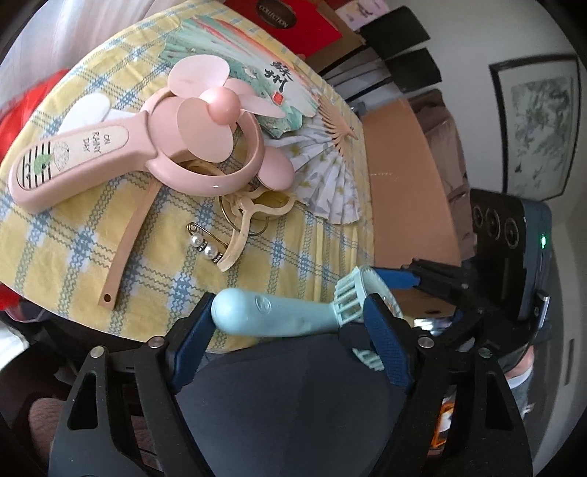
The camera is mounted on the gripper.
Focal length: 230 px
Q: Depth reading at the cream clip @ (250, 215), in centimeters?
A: 13.8 cm
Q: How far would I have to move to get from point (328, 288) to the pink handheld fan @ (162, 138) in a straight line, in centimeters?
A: 16.9 cm
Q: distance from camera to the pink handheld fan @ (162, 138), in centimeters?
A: 9.3 cm
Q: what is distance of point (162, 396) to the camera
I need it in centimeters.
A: 4.6 cm
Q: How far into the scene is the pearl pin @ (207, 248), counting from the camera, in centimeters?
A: 12.4 cm
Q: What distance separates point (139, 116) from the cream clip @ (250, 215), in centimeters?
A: 8.9 cm
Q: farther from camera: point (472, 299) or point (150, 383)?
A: Point (472, 299)
